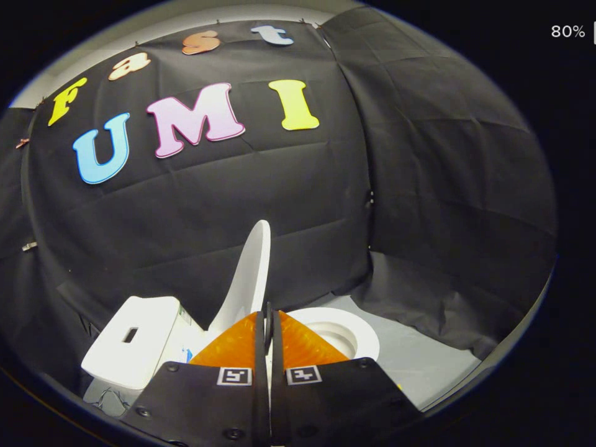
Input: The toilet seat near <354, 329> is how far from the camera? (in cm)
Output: 45.1
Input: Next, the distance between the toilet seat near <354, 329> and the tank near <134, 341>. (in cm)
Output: 53.5
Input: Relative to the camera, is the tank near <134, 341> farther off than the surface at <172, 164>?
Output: No
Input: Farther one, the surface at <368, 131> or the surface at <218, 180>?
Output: surface at <368, 131>
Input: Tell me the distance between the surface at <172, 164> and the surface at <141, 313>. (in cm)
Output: 60.9
